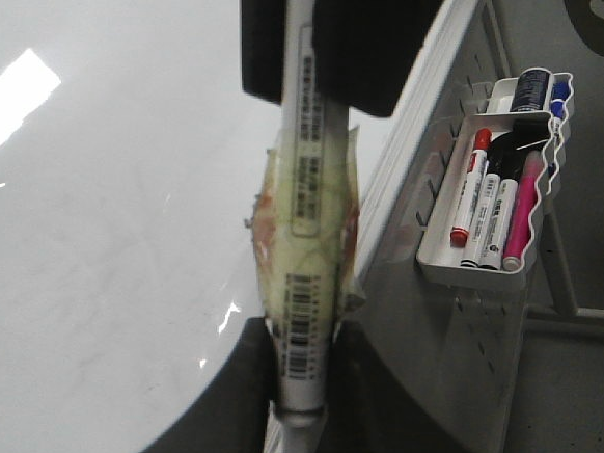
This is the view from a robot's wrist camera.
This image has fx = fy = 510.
Query: Ranking the surface at (308, 347) and the surface at (460, 99) by distance from the camera, which comes out farther?
Result: the surface at (460, 99)
Query: Which of the surface at (202, 55) and the surface at (319, 343) is the camera farther from?
Result: the surface at (202, 55)
Query: If I'm looking through this camera, how far away is the surface at (312, 350) (inches)?
Result: about 3.8 inches
Query: How far does the camera sit from the surface at (468, 373) (inches)?
Result: about 21.3 inches
Query: Work out how far the surface at (19, 223) is from the camera's viewpoint. Measure in inches.
Result: about 8.8 inches
